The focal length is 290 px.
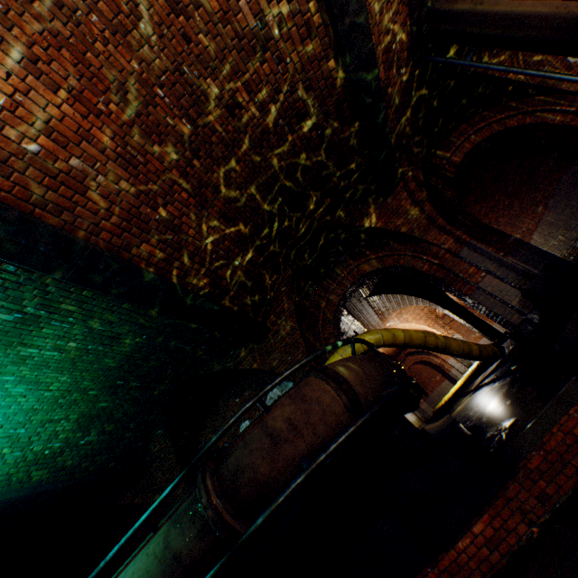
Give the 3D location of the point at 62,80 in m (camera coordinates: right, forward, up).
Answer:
(-2.34, 2.99, 2.16)

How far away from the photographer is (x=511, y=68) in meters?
4.87

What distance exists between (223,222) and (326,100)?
272 cm

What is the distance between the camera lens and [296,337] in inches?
307

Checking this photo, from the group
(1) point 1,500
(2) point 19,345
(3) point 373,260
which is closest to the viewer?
(2) point 19,345

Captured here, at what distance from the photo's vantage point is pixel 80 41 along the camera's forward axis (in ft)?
9.65

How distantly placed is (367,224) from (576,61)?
7060 mm

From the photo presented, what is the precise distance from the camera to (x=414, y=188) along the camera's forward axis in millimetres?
7570

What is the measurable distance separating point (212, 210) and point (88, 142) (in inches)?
76.6

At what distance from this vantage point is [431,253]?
7.50 meters

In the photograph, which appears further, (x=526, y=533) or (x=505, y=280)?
(x=505, y=280)

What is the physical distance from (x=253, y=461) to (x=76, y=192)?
388cm

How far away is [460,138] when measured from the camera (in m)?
8.24

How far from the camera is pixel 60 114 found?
309cm

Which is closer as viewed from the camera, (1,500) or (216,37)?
(216,37)

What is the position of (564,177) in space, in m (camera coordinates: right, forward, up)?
(8.79, 9.21, 3.55)

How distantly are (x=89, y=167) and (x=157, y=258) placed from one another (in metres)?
1.51

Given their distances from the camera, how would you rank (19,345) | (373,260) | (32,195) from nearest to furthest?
(32,195) < (19,345) < (373,260)

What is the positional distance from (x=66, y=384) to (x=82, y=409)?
0.89m

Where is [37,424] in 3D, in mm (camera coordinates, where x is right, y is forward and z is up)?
(-4566, 5246, -2467)

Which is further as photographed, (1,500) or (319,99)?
(1,500)

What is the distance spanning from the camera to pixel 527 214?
1154cm

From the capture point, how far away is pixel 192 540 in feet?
11.5
